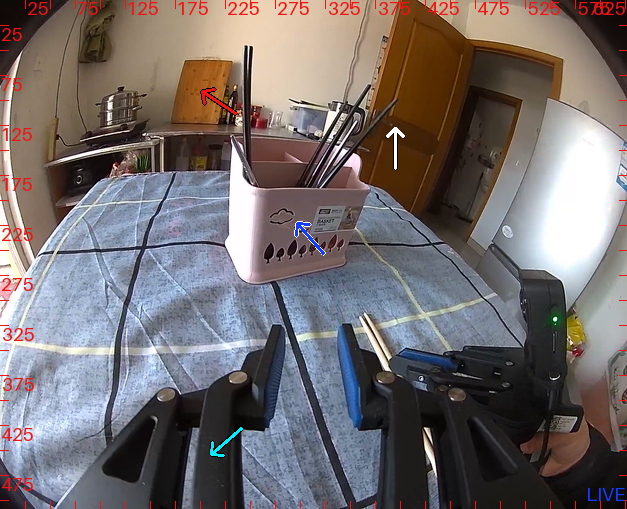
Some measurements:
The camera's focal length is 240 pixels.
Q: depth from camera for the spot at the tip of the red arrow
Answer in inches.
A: 40.7in
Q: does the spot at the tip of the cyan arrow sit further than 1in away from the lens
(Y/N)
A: Y
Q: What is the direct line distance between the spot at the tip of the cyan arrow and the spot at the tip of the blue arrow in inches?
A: 8.6in
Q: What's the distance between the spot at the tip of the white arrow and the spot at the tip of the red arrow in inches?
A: 48.4in
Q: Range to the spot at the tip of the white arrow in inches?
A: 50.9in
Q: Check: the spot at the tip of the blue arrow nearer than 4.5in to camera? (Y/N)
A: N
